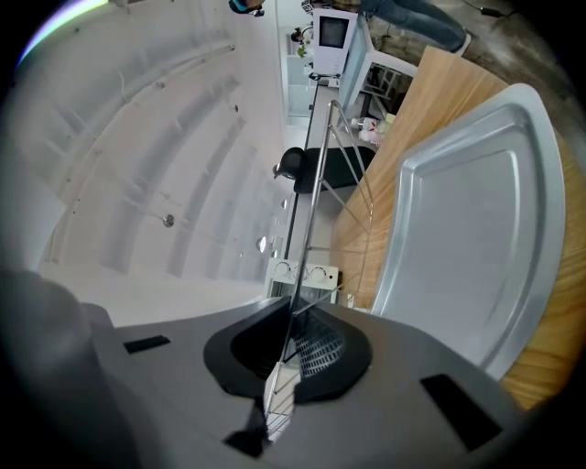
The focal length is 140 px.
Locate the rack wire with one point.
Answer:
(311,211)

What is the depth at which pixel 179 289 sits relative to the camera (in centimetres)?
201.2

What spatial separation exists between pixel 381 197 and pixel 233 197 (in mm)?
4974

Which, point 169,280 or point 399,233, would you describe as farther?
point 169,280

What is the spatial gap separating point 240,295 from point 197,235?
6.323 ft

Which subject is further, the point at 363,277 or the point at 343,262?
the point at 343,262

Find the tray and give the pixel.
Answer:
(476, 229)

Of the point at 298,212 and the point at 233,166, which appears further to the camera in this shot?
the point at 233,166

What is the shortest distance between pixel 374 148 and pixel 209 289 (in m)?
3.817

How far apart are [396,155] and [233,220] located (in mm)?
5067

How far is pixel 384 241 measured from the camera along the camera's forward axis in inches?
9.75

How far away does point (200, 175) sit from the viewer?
2954 mm

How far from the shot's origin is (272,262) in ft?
1.546

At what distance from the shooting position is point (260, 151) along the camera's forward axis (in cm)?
537.3

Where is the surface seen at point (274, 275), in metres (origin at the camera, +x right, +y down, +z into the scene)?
(-0.068, 0.156, 0.460)

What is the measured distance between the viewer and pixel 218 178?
3.660 metres

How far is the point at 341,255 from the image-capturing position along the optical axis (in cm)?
52.7

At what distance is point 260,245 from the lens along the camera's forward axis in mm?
4202

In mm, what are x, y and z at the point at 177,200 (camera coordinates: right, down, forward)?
(-2491, -634, 2405)
